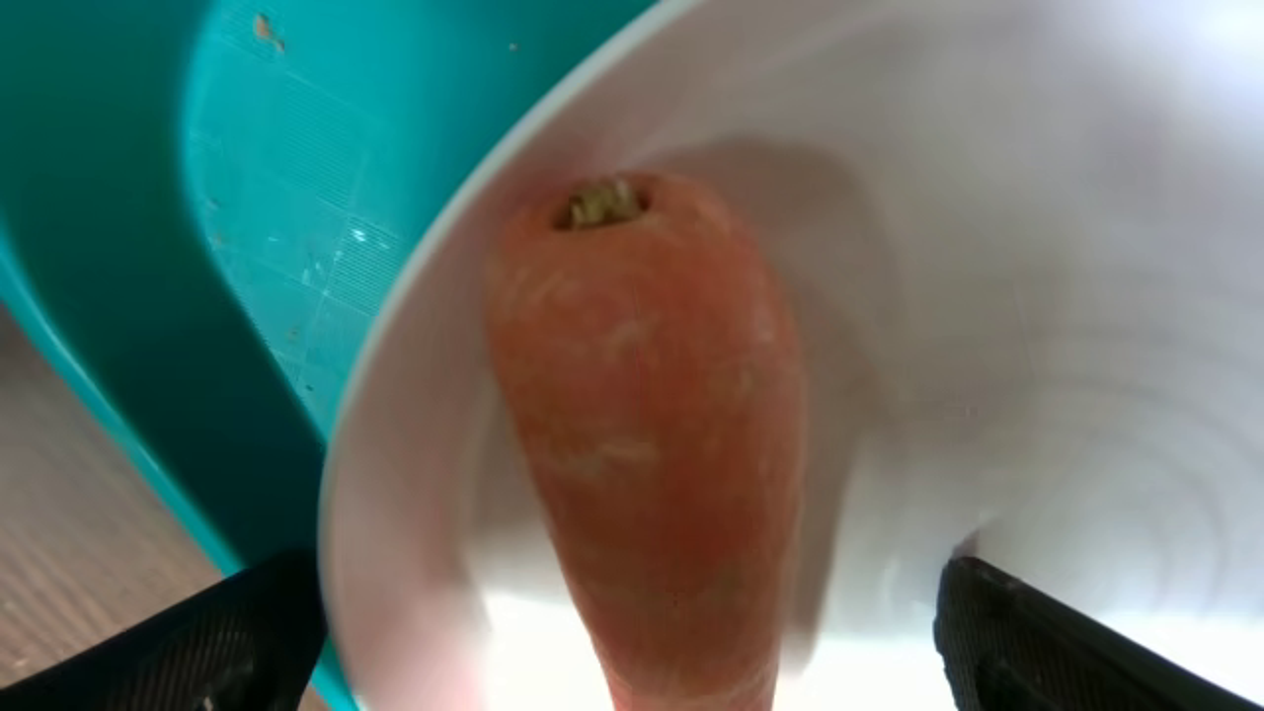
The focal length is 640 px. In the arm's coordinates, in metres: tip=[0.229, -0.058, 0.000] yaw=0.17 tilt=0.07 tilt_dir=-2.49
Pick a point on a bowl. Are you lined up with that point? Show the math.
Bowl: at (984, 157)
Where the gripper would land: (632, 535)
Offset right in the picture ≈ 0.040 m
Offset up in the picture ≈ 0.060 m
Picture right, in the arm's axes = (cos(yaw), sin(yaw)) = (cos(0.17), sin(0.17)) = (0.986, 0.169)
Picture up, in the arm's axes = (-sin(yaw), cos(yaw)) = (-0.169, 0.986)
Move = offset right × picture right + offset up × picture up = 0.040 × (0.986, 0.169) + 0.060 × (-0.169, 0.986) = (0.029, 0.066) m
Target = tip + move = (0.229, -0.058) + (0.029, 0.066) = (0.258, 0.008) m
Distance to move = √(0.029² + 0.066²) = 0.072 m
Lined up (within 0.02 m)? 0.072 ≥ 0.02, so no
